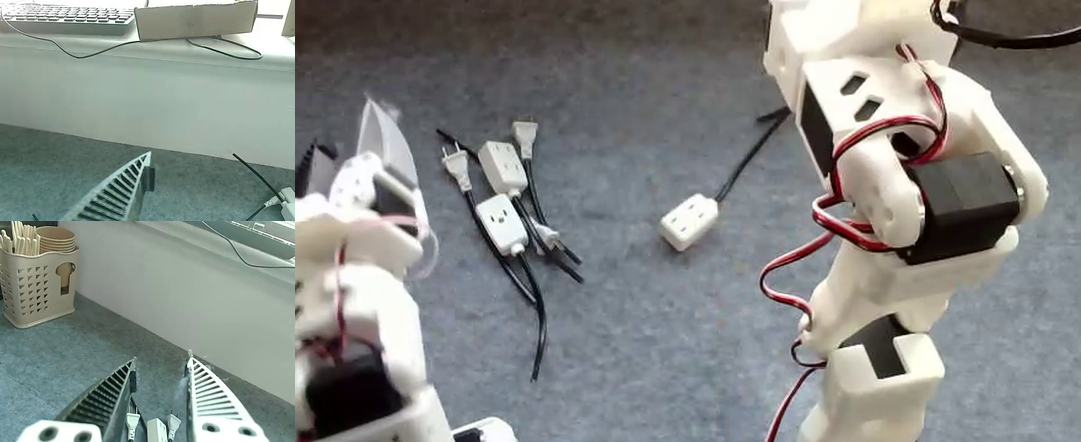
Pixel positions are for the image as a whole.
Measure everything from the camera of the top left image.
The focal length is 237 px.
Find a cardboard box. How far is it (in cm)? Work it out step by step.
Pixel: (195, 17)
Opposite edges: (135, 16), (256, 8)
Apparent span = √((256 − 135)² + (16 − 8)²) = 121 px
Real span ≈ 18.3 cm
Distance = focal length × real span ÷ apparent span = 237 × 18.3 ÷ 121 = 35.8 cm
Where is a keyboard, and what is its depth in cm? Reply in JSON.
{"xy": [69, 12], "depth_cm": 44.1}
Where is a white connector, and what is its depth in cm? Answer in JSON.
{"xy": [289, 207], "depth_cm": 41.1}
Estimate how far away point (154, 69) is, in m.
0.433
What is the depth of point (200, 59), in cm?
37.7
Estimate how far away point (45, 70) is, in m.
0.498
